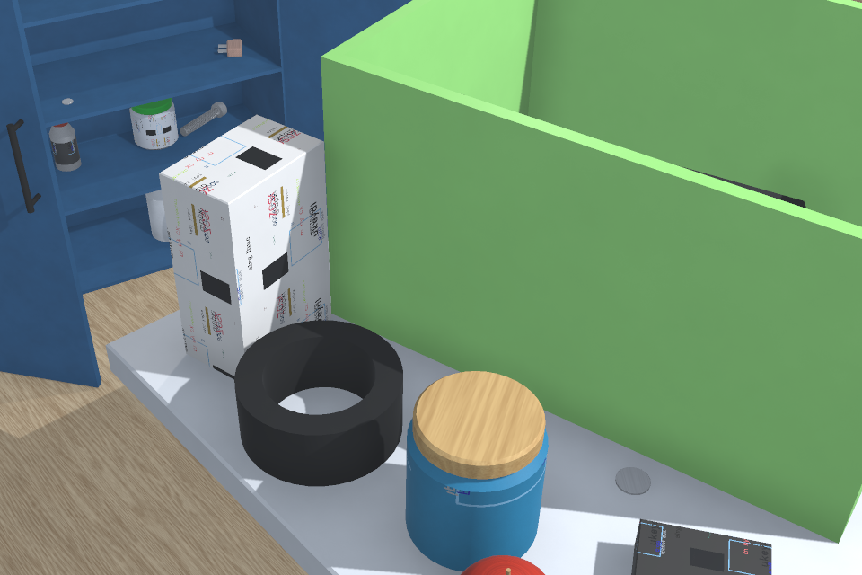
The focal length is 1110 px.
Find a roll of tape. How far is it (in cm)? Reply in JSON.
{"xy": [321, 437], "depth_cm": 70.2}
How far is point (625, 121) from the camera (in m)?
0.97
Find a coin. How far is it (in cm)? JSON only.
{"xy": [632, 481], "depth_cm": 73.8}
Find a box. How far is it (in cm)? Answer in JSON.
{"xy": [248, 238], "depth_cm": 73.4}
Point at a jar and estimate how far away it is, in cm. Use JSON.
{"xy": [475, 469], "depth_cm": 62.1}
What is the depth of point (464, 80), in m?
0.90
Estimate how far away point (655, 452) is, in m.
0.75
